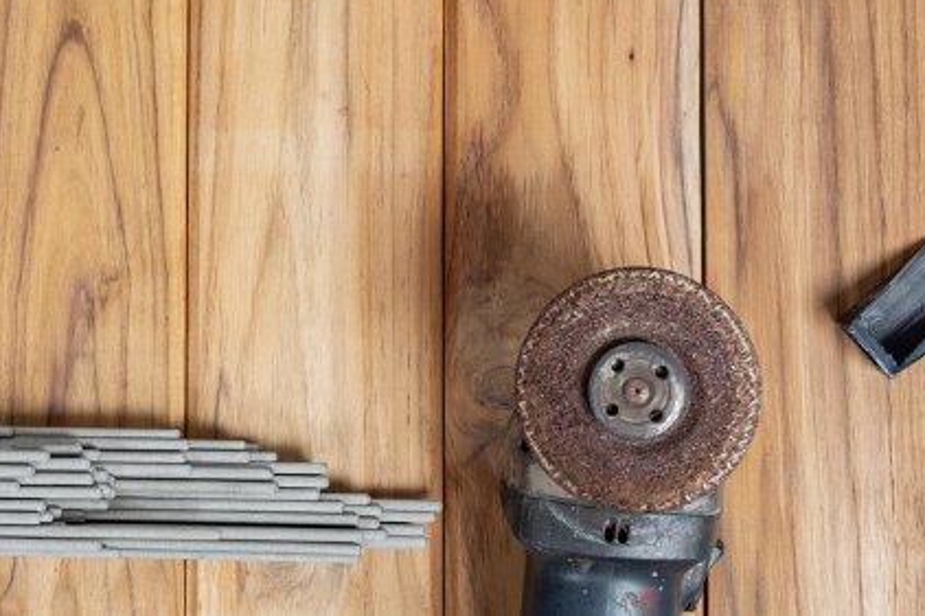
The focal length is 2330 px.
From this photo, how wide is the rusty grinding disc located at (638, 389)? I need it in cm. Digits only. 10.0
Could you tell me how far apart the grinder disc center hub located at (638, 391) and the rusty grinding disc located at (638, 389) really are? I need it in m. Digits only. 0.001
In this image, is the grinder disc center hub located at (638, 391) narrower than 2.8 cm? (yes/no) no
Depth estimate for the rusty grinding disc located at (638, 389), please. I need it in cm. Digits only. 94.7
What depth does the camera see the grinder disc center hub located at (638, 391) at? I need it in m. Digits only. 0.947
